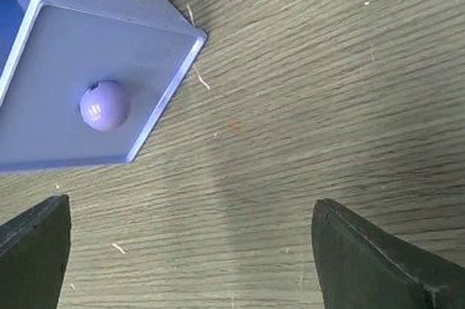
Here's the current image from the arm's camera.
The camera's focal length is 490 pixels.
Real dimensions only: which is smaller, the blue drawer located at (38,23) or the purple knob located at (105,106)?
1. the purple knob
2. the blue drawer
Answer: 1
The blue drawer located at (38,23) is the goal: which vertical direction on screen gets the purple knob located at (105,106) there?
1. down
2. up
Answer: 2
